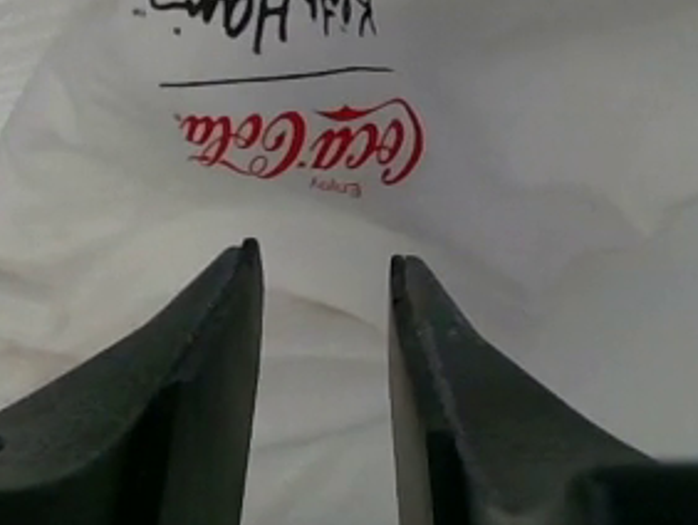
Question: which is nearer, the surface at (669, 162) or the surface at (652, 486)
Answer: The surface at (652, 486) sits closer.

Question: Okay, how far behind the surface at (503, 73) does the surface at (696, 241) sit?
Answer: That's about 2.1 inches.

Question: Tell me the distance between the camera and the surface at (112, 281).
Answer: Roughly 10.8 inches.

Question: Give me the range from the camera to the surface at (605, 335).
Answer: It's roughly 12.9 inches from the lens.

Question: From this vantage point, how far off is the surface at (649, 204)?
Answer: Approximately 11.8 inches.

